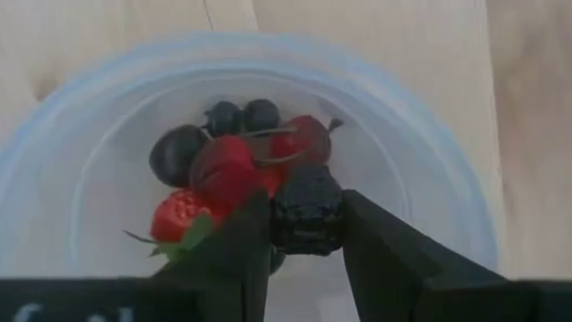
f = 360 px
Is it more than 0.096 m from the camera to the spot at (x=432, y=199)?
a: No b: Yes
b
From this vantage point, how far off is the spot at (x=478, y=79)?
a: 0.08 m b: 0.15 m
b
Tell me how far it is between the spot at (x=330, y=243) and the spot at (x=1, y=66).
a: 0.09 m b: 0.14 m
b
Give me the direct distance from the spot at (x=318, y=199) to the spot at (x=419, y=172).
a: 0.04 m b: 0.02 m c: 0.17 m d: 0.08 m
d
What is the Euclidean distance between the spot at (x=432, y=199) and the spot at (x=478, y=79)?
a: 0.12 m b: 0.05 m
b
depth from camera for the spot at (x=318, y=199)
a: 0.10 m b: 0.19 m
a
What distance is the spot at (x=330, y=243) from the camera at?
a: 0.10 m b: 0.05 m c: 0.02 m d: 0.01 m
a
